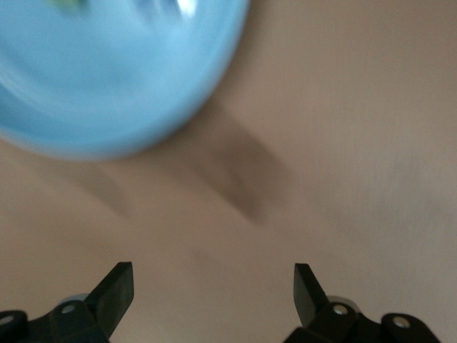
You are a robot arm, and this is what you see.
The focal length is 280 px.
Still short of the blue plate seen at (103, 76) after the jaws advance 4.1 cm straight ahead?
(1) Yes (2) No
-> 2
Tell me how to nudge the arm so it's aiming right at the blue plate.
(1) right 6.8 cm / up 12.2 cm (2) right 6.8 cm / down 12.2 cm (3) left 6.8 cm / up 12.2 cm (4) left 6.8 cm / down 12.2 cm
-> 3
